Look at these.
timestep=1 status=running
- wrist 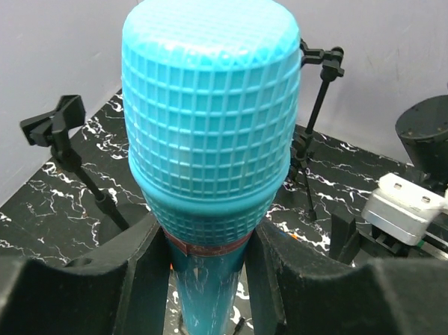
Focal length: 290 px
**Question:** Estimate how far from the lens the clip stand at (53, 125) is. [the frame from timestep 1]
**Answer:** Its depth is about 11.7 inches.

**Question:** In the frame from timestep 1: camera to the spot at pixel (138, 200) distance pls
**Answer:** Approximately 23.3 inches.

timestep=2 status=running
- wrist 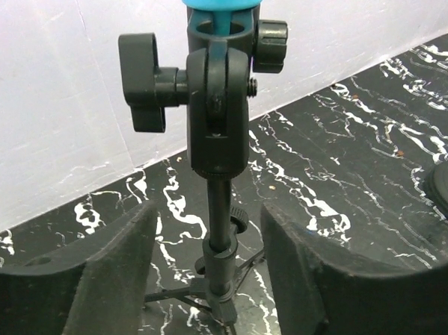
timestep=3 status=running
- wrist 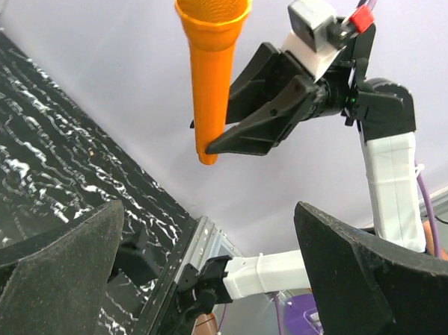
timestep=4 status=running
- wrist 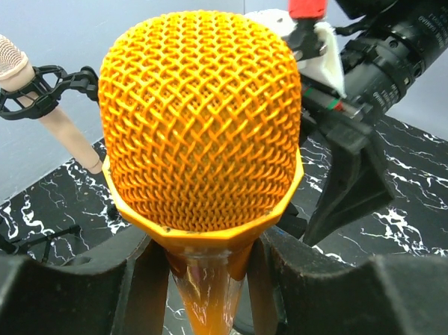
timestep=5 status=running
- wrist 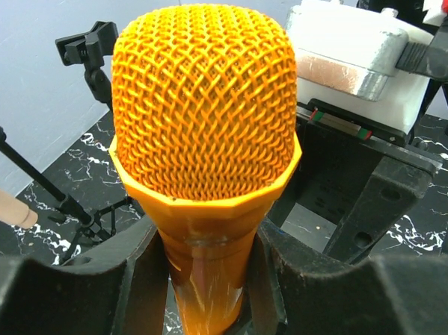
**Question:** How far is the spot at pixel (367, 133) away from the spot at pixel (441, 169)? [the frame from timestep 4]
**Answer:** Somewhere around 21.6 inches.

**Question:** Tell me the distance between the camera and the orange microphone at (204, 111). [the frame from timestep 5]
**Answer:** Roughly 2.3 inches from the viewpoint.

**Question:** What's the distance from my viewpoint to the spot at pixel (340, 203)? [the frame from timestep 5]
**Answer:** Its depth is about 7.6 inches.

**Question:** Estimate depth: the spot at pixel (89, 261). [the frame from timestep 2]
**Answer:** That's 2.8 inches.

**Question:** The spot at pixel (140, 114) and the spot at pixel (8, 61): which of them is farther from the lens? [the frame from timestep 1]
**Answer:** The spot at pixel (8, 61) is the farther one.

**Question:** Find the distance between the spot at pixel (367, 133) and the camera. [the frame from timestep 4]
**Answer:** About 6.7 inches.

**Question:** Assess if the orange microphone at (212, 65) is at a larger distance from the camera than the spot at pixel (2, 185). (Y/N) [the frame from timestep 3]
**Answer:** N

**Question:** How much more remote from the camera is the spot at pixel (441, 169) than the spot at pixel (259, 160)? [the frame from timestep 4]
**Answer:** Roughly 20.7 inches.

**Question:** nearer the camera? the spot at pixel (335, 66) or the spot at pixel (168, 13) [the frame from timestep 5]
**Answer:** Closer: the spot at pixel (168, 13)

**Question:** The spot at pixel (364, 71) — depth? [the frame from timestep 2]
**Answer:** That's 21.8 inches.

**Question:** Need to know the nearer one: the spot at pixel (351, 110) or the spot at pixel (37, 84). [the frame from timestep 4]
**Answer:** That's the spot at pixel (351, 110).

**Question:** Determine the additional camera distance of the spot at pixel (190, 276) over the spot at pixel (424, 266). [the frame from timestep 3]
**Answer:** 23.5 inches, approximately.

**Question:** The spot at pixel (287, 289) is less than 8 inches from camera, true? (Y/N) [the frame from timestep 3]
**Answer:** N

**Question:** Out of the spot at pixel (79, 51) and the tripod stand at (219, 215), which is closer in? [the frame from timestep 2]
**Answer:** The closer one is the tripod stand at (219, 215).

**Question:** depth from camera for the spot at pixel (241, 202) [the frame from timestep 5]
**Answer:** Looks like 2.7 inches.

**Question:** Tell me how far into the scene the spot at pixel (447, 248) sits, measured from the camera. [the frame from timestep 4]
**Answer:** I'd estimate 19.4 inches.

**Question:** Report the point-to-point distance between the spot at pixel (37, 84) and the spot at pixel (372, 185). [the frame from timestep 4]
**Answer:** Around 14.7 inches, point to point.

